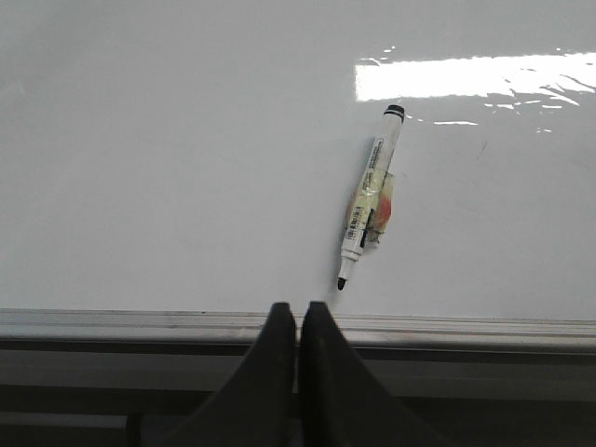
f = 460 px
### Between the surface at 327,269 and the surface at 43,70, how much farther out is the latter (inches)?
2.0

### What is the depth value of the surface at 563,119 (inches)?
14.0

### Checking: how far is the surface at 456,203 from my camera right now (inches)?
13.2

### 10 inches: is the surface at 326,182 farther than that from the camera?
Yes.

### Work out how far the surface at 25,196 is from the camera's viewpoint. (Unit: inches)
13.3

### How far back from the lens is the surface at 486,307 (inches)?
12.4

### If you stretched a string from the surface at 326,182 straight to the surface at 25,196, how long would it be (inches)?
8.6

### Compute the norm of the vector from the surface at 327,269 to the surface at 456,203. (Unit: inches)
4.2

